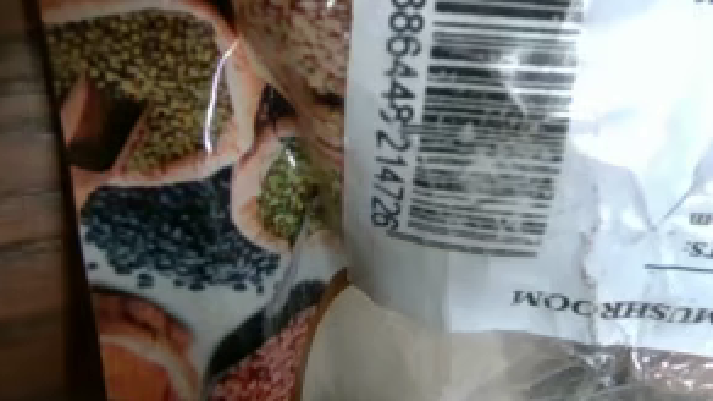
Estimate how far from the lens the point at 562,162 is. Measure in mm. 87
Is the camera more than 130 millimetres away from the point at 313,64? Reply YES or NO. NO
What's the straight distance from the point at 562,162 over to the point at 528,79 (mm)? 11
